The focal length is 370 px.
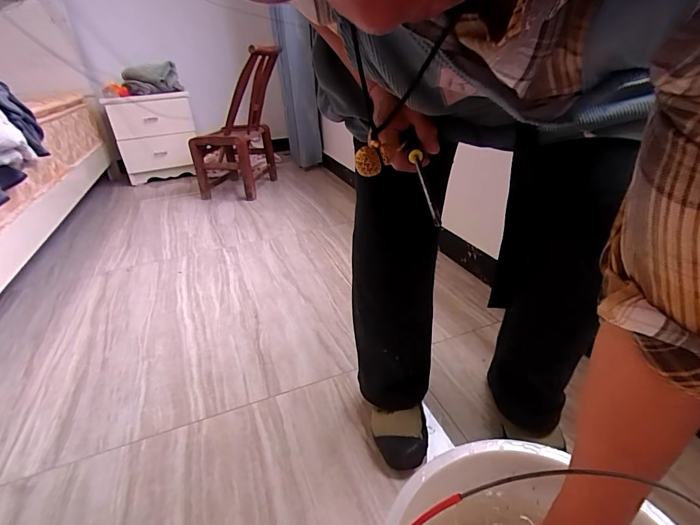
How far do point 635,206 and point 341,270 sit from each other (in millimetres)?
955

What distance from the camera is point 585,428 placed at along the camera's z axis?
1.046 ft

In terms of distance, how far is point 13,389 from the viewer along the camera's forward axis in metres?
0.82

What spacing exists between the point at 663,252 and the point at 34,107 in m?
1.99

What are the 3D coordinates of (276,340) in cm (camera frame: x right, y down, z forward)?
(-18.1, 19.1, 90.8)

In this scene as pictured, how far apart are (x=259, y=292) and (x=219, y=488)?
561mm

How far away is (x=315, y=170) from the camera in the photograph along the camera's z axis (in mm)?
2083

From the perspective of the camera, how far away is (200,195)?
1799 millimetres

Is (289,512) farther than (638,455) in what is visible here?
Yes

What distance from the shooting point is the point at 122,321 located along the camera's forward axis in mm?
1003

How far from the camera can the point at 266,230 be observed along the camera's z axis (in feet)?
4.77

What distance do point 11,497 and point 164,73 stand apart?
6.291ft

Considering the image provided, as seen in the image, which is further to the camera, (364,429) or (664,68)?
(364,429)

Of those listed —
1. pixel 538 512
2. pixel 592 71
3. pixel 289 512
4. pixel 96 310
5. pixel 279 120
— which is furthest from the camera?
pixel 279 120

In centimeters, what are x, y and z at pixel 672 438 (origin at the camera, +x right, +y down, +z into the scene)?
(24.1, 13.1, 27.6)

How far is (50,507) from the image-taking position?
23.51 inches

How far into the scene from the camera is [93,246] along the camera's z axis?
1414 mm

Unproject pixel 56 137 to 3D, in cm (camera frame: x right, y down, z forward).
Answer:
(-115.4, -48.9, 144.8)

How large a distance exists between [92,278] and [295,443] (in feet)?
3.18

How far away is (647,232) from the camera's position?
0.761ft

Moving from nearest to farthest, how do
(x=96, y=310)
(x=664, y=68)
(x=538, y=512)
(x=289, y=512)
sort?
(x=664, y=68) < (x=538, y=512) < (x=289, y=512) < (x=96, y=310)

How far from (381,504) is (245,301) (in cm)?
64.5

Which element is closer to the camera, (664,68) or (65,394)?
(664,68)
